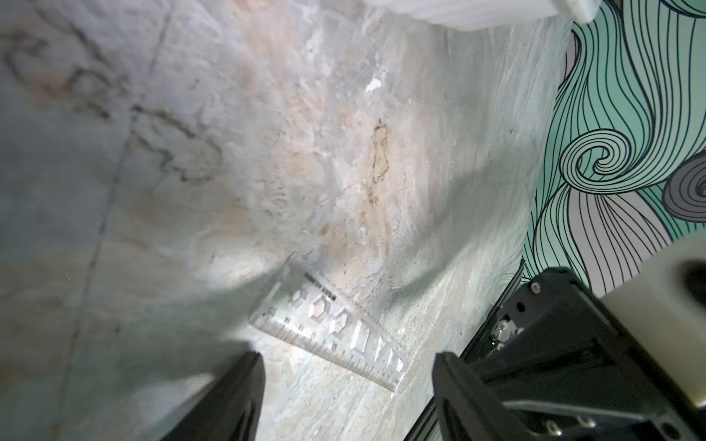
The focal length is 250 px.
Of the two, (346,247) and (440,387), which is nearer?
(440,387)

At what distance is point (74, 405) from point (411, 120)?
0.545 feet

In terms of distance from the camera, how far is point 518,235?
0.467m

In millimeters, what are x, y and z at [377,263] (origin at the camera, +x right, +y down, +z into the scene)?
(17, 22, 148)

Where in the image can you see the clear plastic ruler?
(331,324)

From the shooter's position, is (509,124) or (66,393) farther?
(509,124)

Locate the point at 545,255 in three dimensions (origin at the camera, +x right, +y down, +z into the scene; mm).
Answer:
(465, 67, 583)

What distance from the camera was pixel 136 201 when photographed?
63 mm

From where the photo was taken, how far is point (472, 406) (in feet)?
0.222

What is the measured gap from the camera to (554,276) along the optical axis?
6.20 inches

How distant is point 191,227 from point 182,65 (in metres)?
0.041

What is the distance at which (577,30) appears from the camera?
0.462 meters

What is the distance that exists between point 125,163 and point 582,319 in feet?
0.687

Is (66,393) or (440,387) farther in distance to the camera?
(440,387)

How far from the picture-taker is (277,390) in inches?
4.36

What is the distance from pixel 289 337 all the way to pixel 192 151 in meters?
0.079

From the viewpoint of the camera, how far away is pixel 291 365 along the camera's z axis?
0.114 metres

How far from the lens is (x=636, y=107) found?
1.445 feet
